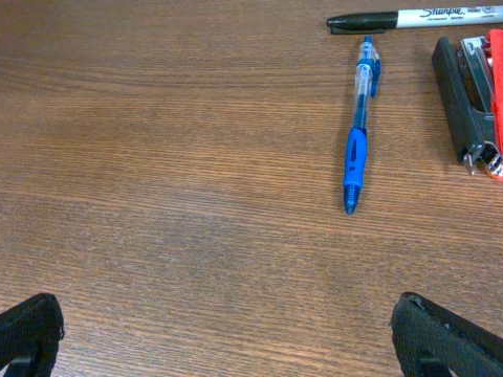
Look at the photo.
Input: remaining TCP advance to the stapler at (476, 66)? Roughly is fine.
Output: approx. 15 cm
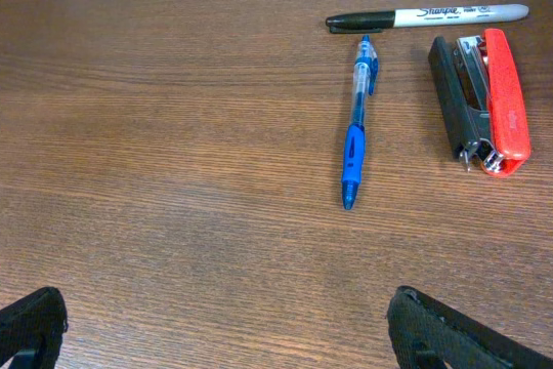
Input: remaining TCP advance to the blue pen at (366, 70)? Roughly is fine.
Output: approx. 17 cm
